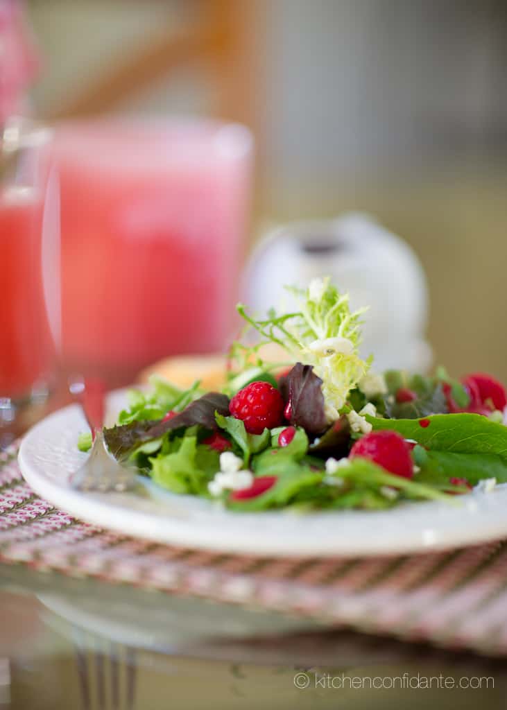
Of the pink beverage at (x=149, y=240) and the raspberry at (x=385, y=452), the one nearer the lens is the raspberry.
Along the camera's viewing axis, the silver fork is 510 mm out.
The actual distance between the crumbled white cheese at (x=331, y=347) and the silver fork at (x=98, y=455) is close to 97 mm.
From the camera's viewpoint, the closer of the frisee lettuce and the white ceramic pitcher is the frisee lettuce.
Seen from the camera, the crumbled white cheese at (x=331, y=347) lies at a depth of 509 mm.
